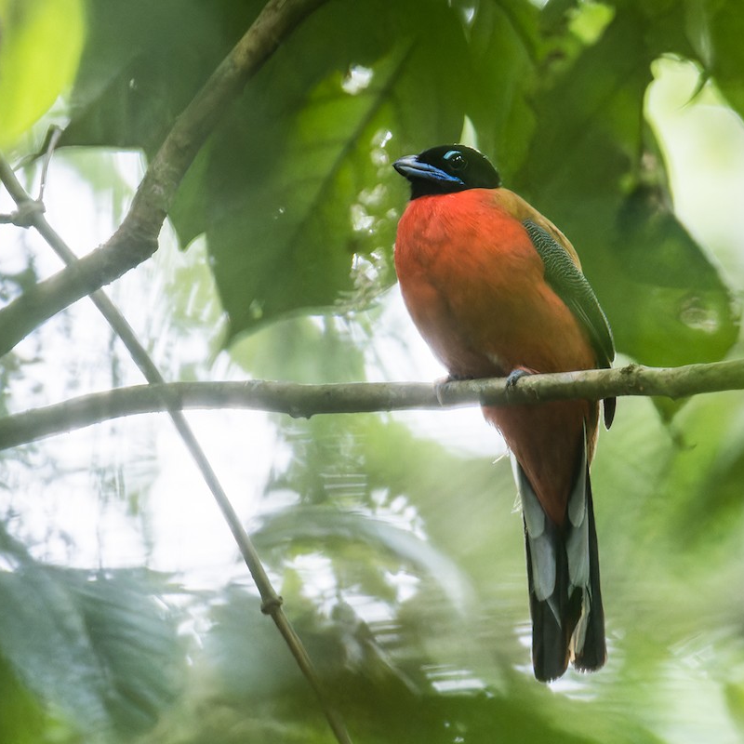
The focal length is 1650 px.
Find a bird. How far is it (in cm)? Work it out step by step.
Position in the image: (518, 331)
Endpoints: (456, 144), (599, 666)
Size in the image = sqrt((599 - 456)^2 + (666 - 144)^2) = 541 px
Physical size ≈ 23.5 cm
Depth = focal length * physical size / size in the image = 1650 * 23.5 / 541 = 71.7 cm
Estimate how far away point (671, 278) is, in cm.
54.4
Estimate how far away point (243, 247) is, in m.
0.573
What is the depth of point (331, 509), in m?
0.633
